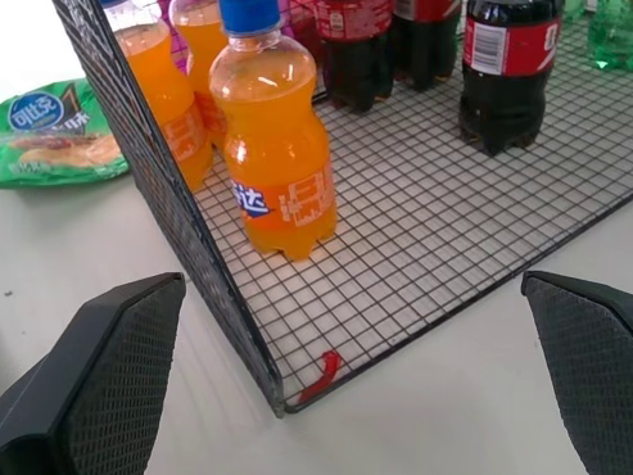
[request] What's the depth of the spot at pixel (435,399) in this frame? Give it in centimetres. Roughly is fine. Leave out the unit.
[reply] 24
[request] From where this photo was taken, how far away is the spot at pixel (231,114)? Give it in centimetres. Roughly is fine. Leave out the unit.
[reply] 27
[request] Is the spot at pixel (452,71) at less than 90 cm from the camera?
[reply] Yes
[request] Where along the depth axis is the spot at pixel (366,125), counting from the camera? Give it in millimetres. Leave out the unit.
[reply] 427
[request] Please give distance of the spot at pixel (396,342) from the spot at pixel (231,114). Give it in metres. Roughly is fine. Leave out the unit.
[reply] 0.15
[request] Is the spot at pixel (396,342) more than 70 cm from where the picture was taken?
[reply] No
